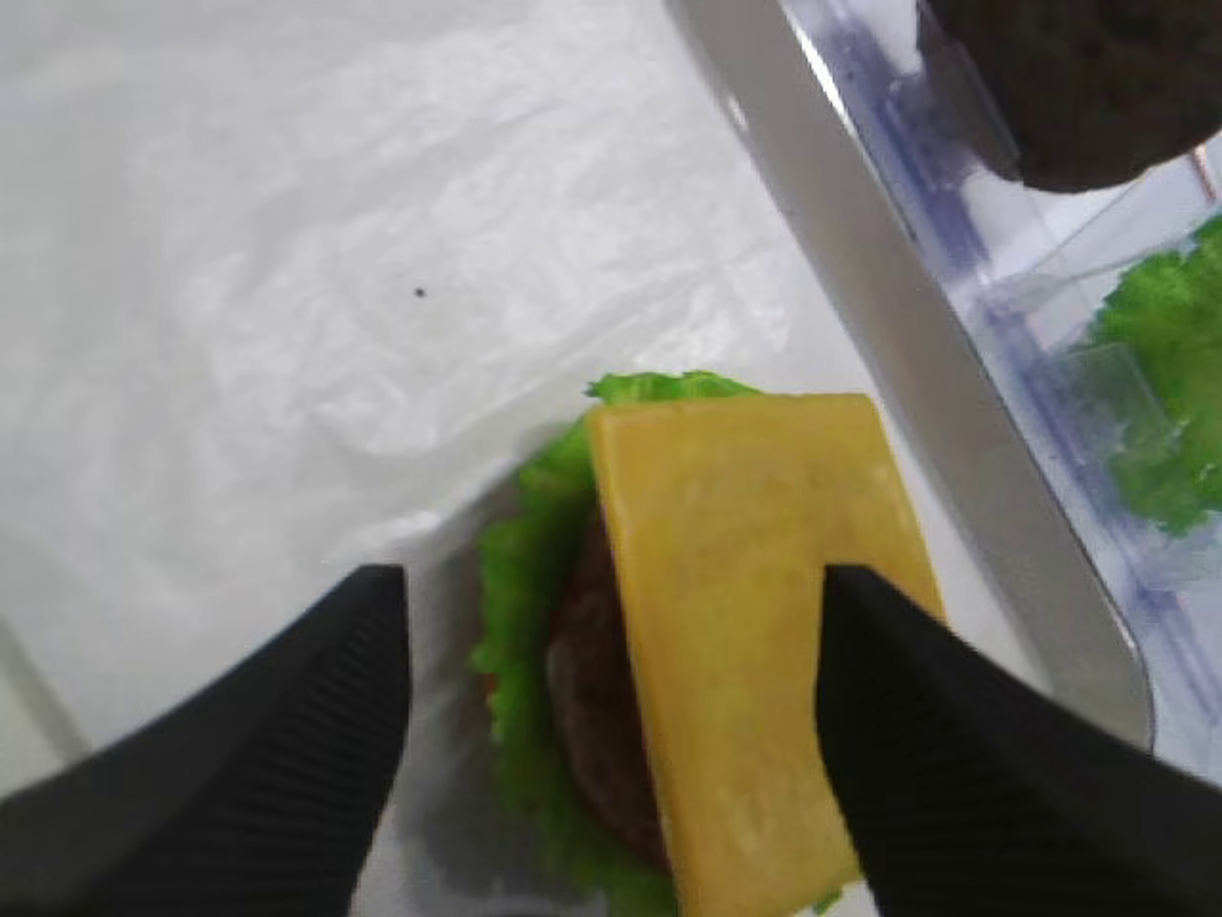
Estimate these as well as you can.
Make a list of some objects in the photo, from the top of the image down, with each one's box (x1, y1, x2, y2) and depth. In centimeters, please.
1. clear plastic container: [787, 0, 1222, 783], 29.8 cm
2. brown burger patty: [920, 0, 1222, 191], 26.4 cm
3. green lettuce leaf: [1083, 218, 1222, 537], 28.8 cm
4. green lettuce leaf: [472, 373, 754, 917], 17.8 cm
5. yellow cheese slice: [588, 395, 941, 917], 17.4 cm
6. brown burger patty: [548, 516, 668, 871], 16.0 cm

